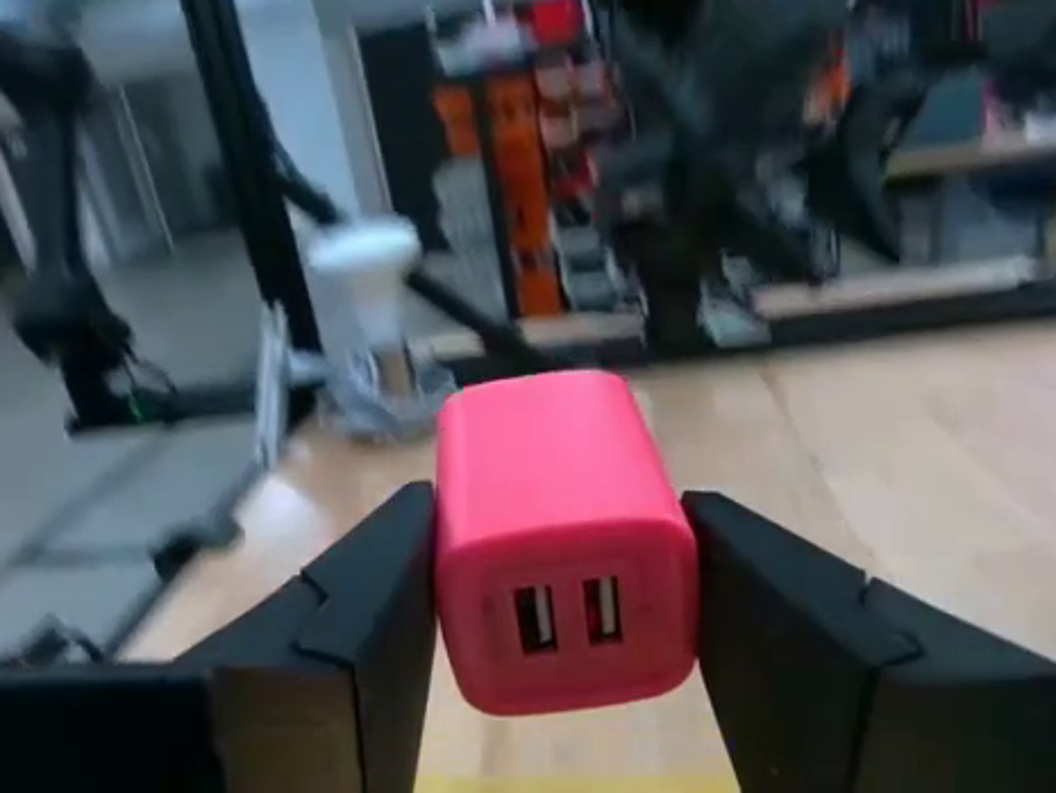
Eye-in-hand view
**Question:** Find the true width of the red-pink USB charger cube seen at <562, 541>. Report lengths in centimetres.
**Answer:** It's about 2.9 cm across.

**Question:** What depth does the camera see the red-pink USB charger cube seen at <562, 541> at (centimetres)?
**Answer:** About 8.2 cm.

